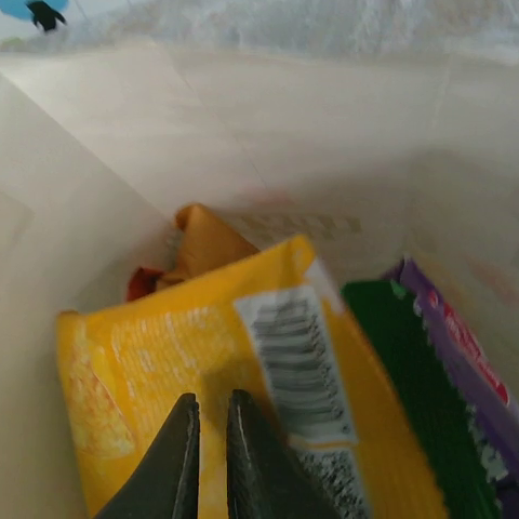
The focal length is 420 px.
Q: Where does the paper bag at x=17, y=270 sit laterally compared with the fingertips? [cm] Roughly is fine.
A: Left 7 centimetres.
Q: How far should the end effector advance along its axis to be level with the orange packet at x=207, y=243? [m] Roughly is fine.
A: 0.11 metres.
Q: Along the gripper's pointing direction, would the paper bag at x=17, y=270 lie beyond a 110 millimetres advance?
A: No.
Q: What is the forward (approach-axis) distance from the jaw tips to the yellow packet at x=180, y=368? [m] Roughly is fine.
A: 0.03 metres.
